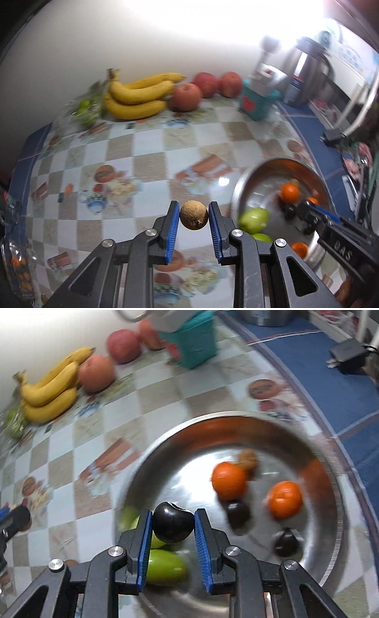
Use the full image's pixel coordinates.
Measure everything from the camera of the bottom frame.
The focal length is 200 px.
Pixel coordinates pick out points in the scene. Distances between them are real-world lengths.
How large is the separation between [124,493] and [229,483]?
10.8 cm

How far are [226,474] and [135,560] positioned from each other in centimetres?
12.5

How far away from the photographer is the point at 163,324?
210 millimetres

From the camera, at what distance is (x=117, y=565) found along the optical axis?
0.07 m

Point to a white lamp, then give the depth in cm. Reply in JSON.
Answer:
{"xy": [171, 314], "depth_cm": 19.7}

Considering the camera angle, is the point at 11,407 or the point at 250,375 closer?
the point at 250,375

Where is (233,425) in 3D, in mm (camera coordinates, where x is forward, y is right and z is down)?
(213, 49, -42)

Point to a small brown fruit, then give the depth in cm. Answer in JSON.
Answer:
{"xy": [248, 460], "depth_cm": 19.4}

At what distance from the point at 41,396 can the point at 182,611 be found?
43.0cm

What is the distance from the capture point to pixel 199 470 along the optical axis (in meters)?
0.22

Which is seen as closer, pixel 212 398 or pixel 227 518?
pixel 227 518

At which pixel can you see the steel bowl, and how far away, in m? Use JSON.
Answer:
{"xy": [329, 500], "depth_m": 0.157}

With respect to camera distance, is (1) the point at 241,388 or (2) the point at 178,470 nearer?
(2) the point at 178,470

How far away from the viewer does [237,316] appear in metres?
0.35

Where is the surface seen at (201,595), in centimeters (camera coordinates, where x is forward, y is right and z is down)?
(16.8, 1.5, 13.4)

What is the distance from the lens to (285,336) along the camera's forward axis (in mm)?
295

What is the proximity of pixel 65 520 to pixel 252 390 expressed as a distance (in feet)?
1.08

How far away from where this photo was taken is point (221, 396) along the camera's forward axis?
26.0 centimetres

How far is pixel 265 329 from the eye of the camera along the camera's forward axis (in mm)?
314

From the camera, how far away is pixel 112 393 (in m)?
0.32
